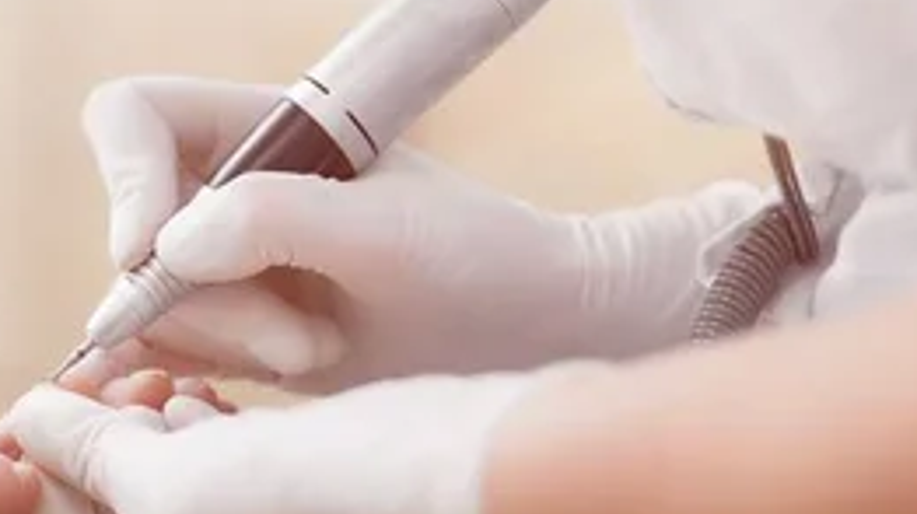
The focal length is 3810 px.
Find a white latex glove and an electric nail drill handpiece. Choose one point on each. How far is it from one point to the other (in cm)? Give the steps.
White latex glove: pixel (379, 257), depth ≈ 105.2 cm
Electric nail drill handpiece: pixel (376, 78), depth ≈ 105.6 cm
Gap across the image ≈ 5.0 cm
Depth gap = 105.6 - 105.2 = 0.4 cm
Distance = √(gap across the image² + depth gap²) = √(5.0² + 0.4²) = 5.0 cm
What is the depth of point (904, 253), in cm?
93.8
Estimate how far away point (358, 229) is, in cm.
104.6
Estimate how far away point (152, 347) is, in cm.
109.3
